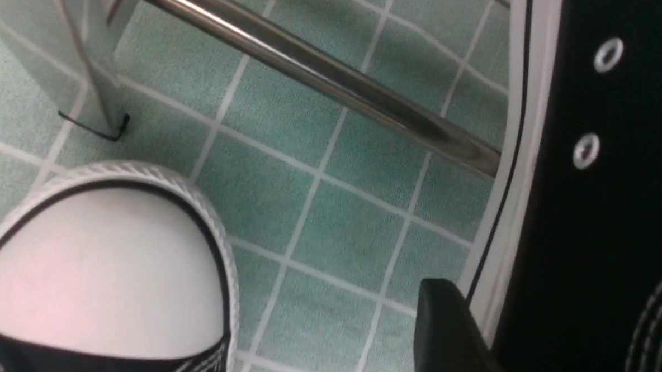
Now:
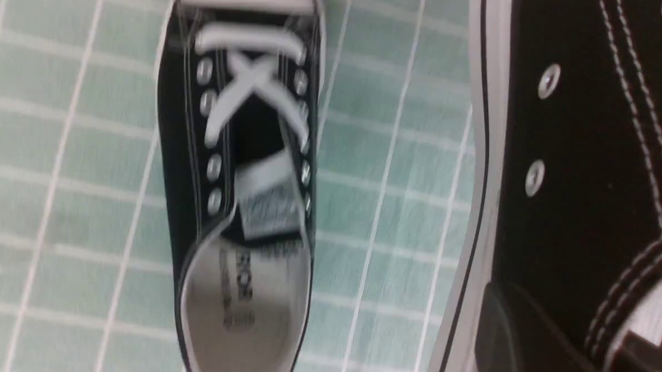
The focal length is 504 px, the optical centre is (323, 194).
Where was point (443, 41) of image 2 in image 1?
[402, 335]
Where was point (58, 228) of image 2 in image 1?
out of view
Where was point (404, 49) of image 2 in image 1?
[348, 345]
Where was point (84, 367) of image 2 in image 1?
out of view
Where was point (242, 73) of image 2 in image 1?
out of view
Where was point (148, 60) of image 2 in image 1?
out of view
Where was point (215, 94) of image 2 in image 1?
out of view
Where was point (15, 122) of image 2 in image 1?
out of view
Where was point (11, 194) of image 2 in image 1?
out of view
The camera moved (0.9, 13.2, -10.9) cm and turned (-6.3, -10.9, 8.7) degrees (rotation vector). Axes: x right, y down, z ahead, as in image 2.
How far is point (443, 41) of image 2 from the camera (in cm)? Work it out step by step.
Same point in image 1: (402, 335)
Lens distortion: small
Corrected for the turn = (402, 335) rotated by (6.3, 10.9, -8.7) degrees = (518, 261)
Disparity in y = 261 − 41 = 220 px
Pixels from centre = 261 − 194 = 67 px
Depth = (focal length × move down − pixels from centre × move ahead) ÷ disparity = (504 × 13.2 − 67 × (-10.9)) ÷ 220 = (6652.8 − (-730.3)) ÷ 220 = 7383.1 ÷ 220 = 33.6 cm
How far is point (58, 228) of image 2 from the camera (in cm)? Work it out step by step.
Same point in image 1: out of view, so can't triangulate
Depth ≈ 29.4 cm
